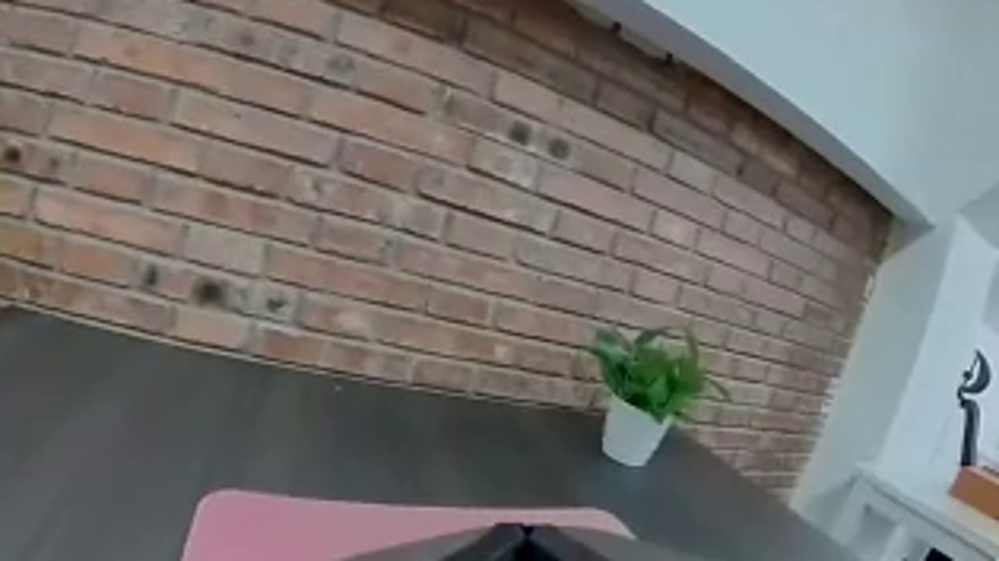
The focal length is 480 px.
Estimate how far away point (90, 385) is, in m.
0.428
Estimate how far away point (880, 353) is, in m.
1.161
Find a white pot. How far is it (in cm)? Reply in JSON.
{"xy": [635, 435], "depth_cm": 71.2}
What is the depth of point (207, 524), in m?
0.325
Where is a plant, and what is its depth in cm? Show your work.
Position in the image: (658, 372)
Opposite edges: (640, 331), (676, 415)
Span in the image = √((676 - 640)² + (415 - 331)²) = 91 px
True span ≈ 14.7 cm
Distance from the camera = focal length · true span / span in the image = 480 · 14.7 / 91 = 77.5 cm
